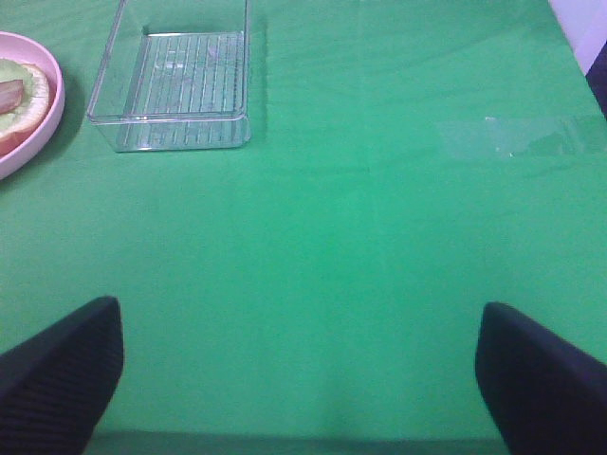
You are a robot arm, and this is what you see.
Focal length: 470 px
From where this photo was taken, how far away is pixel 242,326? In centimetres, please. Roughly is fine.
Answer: 34
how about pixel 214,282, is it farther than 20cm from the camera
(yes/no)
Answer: Yes.
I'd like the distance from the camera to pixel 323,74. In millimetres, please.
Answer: 489
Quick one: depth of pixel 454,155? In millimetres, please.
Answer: 423
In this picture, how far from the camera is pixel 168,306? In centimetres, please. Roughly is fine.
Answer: 35
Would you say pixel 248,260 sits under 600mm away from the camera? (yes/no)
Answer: Yes.
